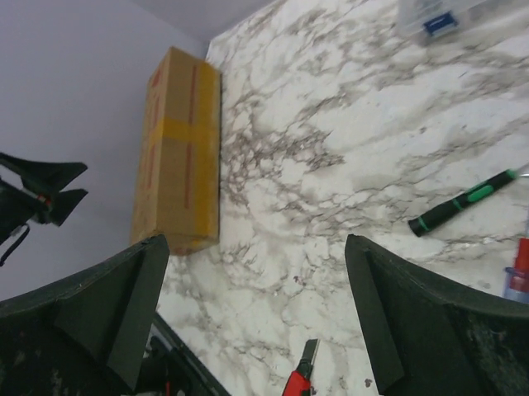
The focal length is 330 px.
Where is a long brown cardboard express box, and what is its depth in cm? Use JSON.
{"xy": [177, 185], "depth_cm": 59.3}
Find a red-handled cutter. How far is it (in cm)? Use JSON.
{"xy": [298, 384], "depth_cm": 38.7}
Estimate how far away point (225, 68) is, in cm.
75.9
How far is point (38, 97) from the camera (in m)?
0.710
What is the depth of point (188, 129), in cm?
64.7
